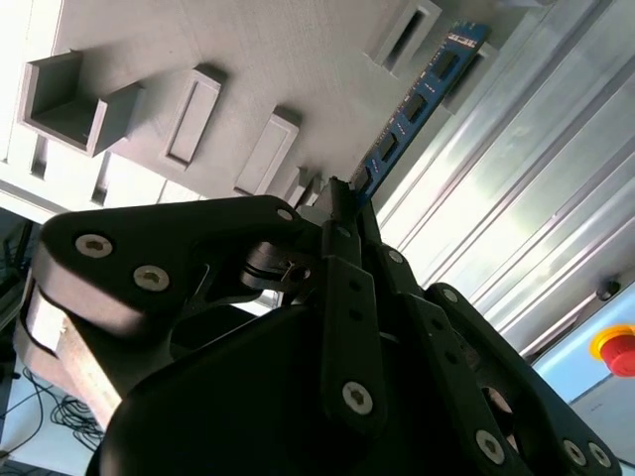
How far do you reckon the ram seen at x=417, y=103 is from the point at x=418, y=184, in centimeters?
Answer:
Around 11.6 centimeters, point to point.
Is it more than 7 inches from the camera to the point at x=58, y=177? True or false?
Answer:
True.
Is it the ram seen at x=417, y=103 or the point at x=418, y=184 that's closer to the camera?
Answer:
I'd say the ram seen at x=417, y=103.
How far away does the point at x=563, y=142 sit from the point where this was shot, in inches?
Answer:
Depth: 9.4 inches.
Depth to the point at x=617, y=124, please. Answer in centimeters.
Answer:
Approximately 23.2 centimeters.
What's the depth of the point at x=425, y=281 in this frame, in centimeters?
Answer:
It's about 29.7 centimeters away.
